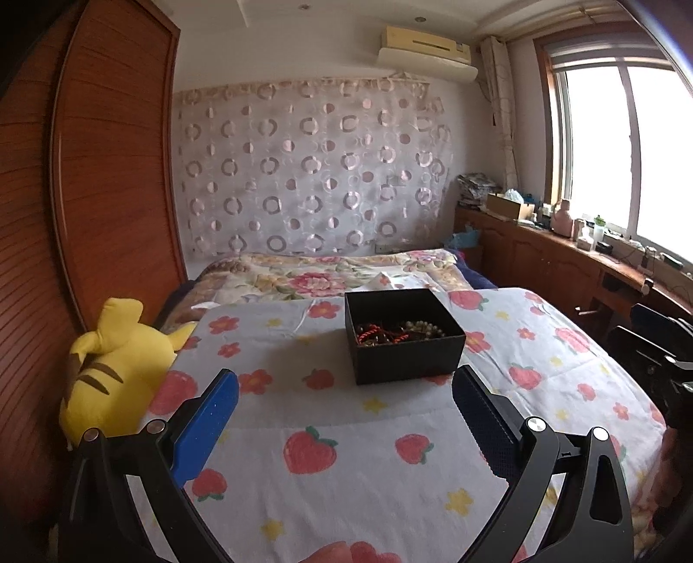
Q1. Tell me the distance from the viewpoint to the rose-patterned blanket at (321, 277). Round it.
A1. 127 cm

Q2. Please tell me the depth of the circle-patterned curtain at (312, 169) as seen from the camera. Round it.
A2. 191 cm

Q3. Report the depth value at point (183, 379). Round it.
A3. 29 cm

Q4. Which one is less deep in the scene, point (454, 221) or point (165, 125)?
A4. point (165, 125)

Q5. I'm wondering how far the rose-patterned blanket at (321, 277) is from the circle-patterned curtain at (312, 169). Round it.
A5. 111 cm

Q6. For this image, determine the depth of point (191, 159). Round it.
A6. 168 cm

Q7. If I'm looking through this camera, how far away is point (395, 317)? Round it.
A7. 39 cm

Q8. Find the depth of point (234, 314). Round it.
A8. 44 cm

